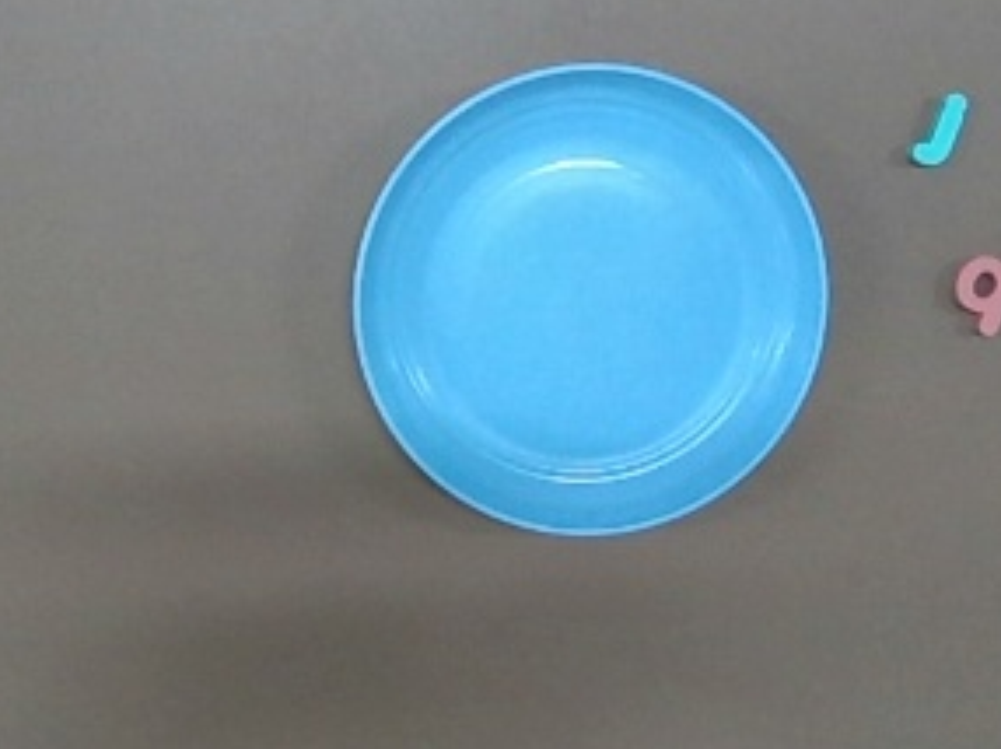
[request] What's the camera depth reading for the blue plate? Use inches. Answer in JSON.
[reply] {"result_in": 23.0}
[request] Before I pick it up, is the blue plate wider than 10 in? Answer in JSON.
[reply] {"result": false}
